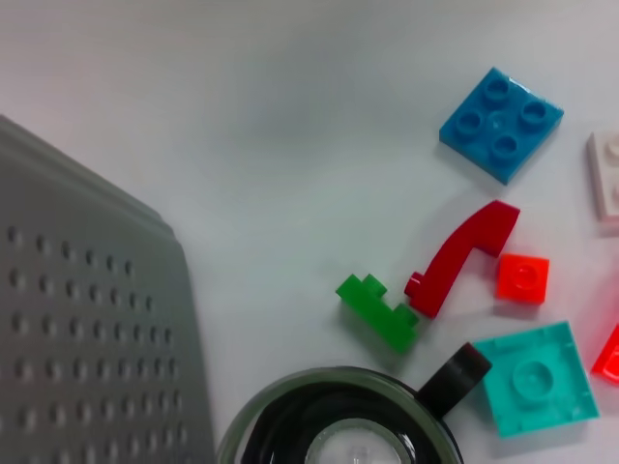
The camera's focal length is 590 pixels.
Input: Is the point at (516, 257) more remote from the camera than the point at (97, 421)?
Output: yep
Input: Camera-to-point at (157, 211) range?
Output: 0.251 m
Input: Please compute the straight-line distance between the point at (159, 388) and the point at (516, 257).
Output: 0.127 m
Input: The point at (101, 31) to the point at (340, 85), how far?
Output: 0.120 m
Input: Where along the depth axis is the point at (174, 116), counting from the camera?
Output: 0.258 m
Input: Can you tell how far the point at (340, 85) is from the camera?
Output: 0.242 m
